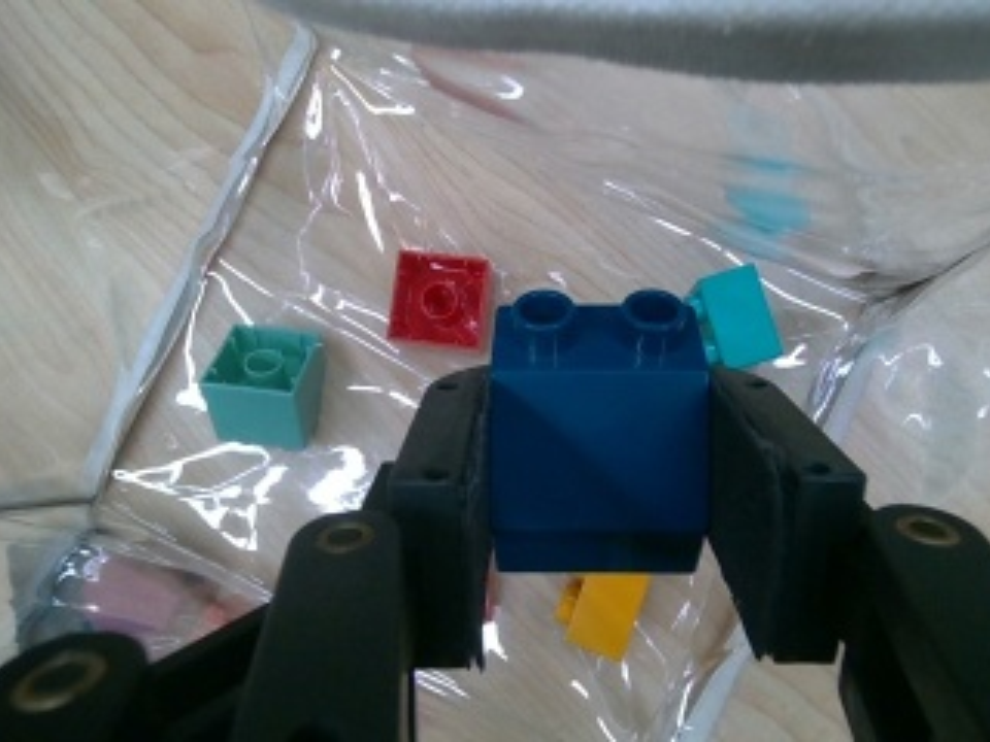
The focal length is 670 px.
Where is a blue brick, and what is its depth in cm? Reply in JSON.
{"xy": [598, 425], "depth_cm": 9.8}
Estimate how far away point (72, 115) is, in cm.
25.9
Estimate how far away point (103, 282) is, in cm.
25.5
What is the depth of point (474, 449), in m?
0.083
